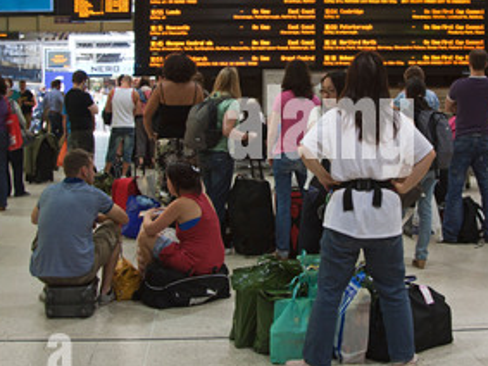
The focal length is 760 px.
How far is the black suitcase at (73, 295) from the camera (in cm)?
489.1
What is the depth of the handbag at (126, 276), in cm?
531.2
